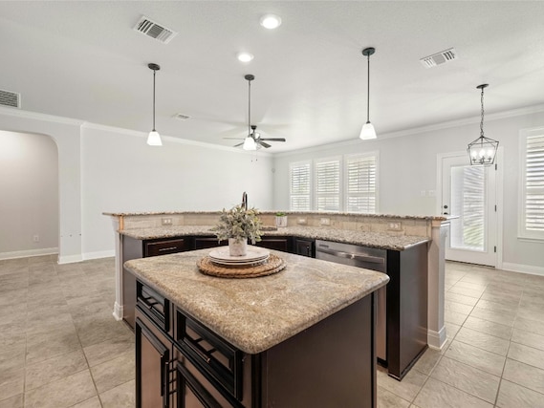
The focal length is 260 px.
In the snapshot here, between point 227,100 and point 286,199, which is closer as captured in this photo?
point 227,100

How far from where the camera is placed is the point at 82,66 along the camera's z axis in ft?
9.69

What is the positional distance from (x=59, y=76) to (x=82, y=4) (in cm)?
167

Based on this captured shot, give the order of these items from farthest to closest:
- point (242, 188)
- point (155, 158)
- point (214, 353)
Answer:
point (242, 188), point (155, 158), point (214, 353)

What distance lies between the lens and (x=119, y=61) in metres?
2.84

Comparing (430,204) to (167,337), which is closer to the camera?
(167,337)

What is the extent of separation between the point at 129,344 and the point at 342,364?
2076mm

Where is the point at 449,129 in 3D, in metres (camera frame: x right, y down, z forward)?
(3.46, -1.45, 5.08)

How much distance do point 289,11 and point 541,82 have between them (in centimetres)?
356

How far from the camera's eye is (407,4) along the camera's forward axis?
199 cm

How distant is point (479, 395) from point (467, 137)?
4.65m

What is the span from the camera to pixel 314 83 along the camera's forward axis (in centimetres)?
340

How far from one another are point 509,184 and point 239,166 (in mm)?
6154

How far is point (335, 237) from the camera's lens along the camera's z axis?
7.53ft

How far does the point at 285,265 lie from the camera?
4.74ft

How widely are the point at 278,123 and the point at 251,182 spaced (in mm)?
3269

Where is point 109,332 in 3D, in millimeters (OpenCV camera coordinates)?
(-1554, 1235, 2506)

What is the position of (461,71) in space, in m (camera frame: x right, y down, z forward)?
(2.22, -1.55, 3.05)

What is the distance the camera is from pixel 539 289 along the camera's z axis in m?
3.50

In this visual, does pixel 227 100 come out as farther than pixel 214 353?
Yes

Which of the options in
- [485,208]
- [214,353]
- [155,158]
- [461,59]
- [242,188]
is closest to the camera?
[214,353]

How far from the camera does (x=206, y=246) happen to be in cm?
268

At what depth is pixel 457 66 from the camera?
294cm
